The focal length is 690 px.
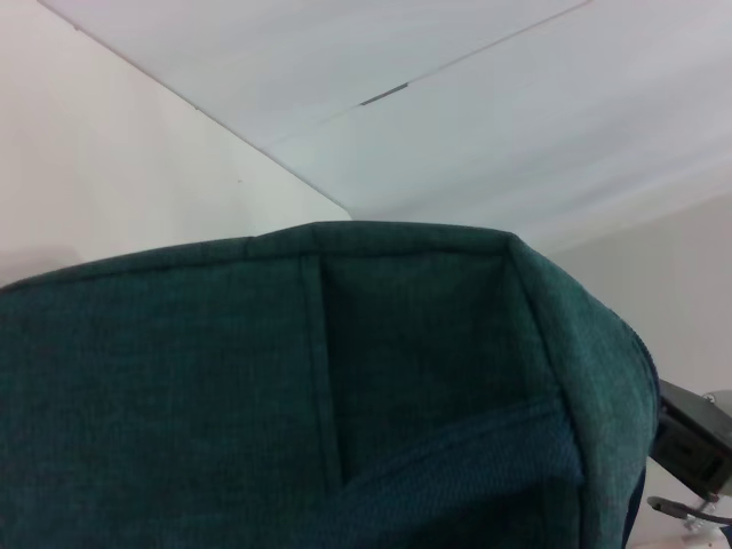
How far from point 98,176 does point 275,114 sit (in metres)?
0.246

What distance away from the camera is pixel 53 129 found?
1.172 ft

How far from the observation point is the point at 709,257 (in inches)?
56.89

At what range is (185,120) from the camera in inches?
20.63

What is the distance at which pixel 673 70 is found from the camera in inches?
28.34

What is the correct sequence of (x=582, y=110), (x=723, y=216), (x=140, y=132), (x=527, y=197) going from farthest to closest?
(x=723, y=216)
(x=527, y=197)
(x=582, y=110)
(x=140, y=132)

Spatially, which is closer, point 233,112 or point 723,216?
point 233,112

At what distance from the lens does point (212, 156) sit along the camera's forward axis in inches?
21.49

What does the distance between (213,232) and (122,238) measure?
118 millimetres

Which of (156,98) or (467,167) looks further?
(467,167)

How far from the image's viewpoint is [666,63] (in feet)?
2.294

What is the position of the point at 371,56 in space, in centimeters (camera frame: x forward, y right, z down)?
(54.6, 1.0, -17.3)

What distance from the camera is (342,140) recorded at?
68.3 centimetres

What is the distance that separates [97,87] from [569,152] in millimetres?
632

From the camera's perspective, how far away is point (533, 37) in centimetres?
57.9

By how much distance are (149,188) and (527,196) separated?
0.697m

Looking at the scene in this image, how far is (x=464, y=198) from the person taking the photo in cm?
95.4

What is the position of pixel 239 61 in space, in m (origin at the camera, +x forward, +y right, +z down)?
(0.511, -0.086, -0.159)

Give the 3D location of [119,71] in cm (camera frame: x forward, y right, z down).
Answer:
(44.9, -15.2, -13.2)

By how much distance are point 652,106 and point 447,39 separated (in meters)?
0.375

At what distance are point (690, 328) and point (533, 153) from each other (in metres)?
0.811

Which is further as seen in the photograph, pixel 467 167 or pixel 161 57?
pixel 467 167

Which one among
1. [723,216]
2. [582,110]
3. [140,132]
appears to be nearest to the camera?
[140,132]
